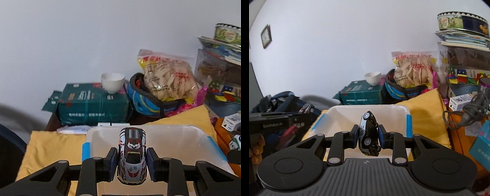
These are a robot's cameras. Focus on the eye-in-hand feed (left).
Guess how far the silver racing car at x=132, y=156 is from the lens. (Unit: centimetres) 13.3
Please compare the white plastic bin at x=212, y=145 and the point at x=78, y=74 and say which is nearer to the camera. white plastic bin at x=212, y=145
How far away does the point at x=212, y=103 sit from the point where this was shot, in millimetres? 651
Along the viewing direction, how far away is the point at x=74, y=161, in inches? 15.3
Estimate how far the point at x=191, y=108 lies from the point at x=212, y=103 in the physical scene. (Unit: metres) 0.162
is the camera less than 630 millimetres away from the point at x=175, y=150 Yes
